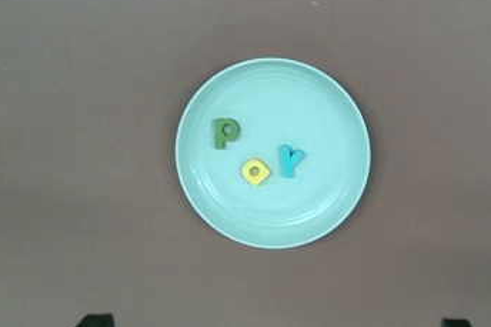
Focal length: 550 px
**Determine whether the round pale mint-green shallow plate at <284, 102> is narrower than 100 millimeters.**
no

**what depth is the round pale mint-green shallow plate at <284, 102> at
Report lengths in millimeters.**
572 millimeters

